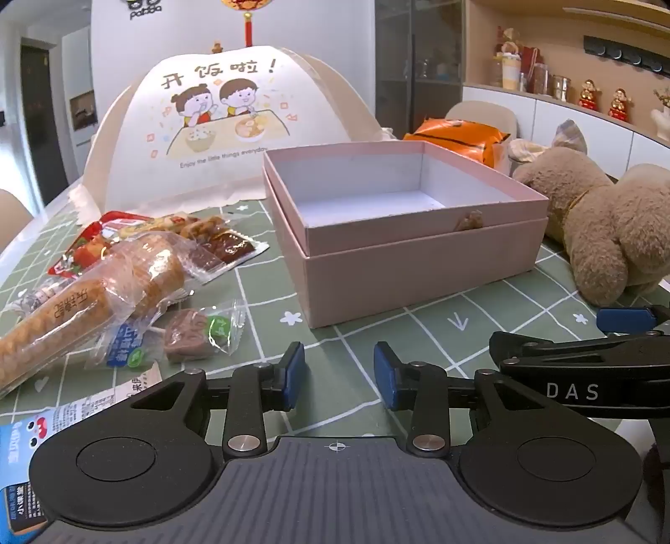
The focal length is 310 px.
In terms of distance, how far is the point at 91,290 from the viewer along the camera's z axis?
14.6cm

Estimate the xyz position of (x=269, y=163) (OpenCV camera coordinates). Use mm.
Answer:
(-61, -103, 271)

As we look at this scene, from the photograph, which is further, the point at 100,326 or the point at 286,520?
the point at 100,326

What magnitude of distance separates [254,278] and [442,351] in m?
0.15

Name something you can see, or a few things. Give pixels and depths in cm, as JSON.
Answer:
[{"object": "small brown sweet", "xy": [189, 335], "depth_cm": 16.6}, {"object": "long golden bread roll", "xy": [88, 306], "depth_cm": 14.3}]

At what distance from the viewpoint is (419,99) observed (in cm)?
152.4

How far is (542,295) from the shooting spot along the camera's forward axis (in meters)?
0.21

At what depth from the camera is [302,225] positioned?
16.1 cm

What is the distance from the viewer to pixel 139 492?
3.9cm

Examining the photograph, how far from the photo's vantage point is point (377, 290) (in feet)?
0.62

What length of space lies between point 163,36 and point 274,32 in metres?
0.69

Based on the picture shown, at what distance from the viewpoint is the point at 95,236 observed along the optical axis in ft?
0.90

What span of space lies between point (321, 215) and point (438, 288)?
16.0 cm

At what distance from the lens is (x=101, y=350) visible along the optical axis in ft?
0.56

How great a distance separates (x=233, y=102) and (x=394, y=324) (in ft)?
1.24

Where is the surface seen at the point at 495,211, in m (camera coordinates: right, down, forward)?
(0.109, -0.044, 0.191)

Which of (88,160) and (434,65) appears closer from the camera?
(88,160)

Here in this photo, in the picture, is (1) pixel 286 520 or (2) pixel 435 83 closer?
(1) pixel 286 520
